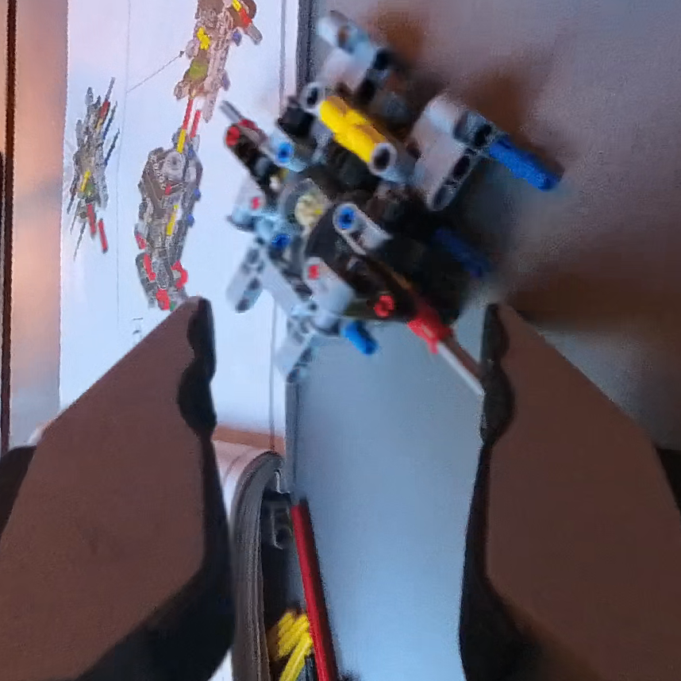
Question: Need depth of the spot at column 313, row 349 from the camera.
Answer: About 7.1 in from the camera.

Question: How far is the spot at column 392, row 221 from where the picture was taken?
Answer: Roughly 5.9 in.

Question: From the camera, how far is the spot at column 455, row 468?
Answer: It's 6.3 in away.

